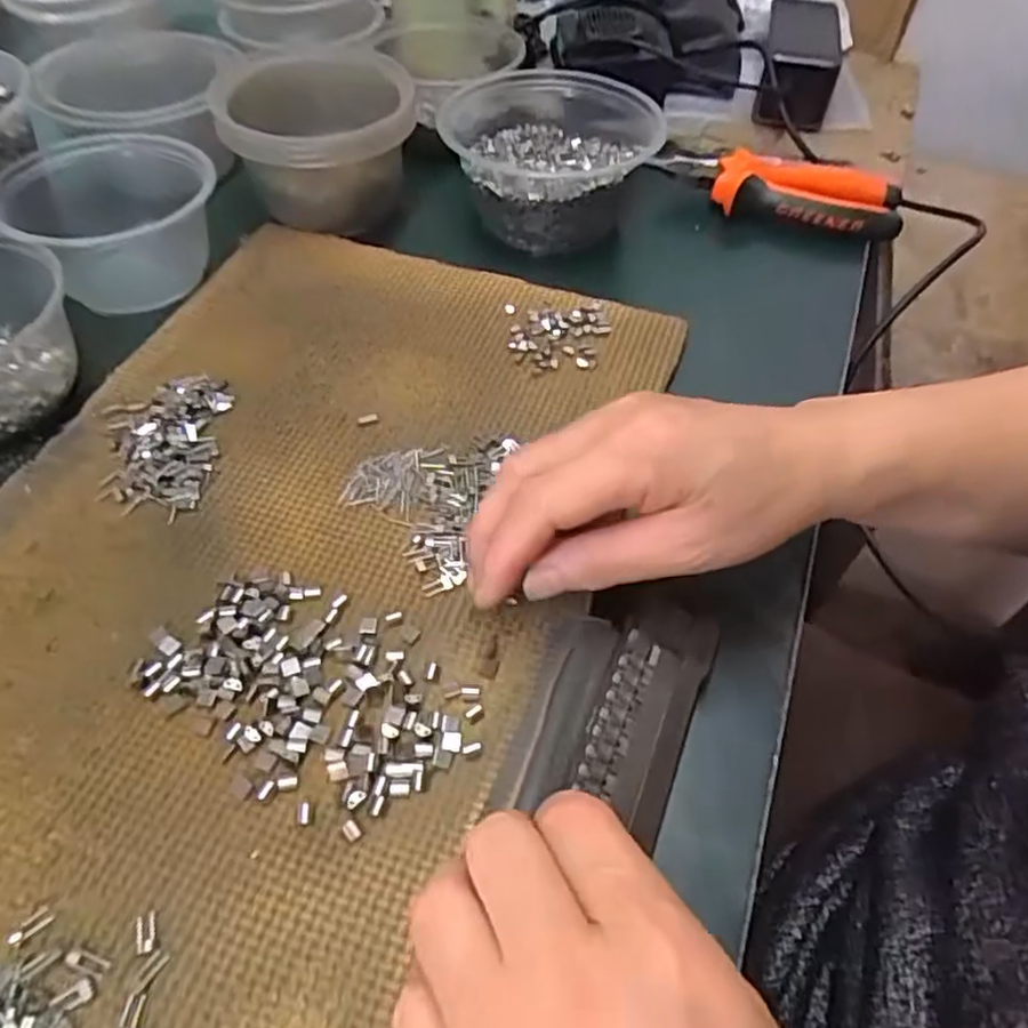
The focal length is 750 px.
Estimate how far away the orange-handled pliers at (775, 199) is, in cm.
50.7
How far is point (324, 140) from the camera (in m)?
0.43
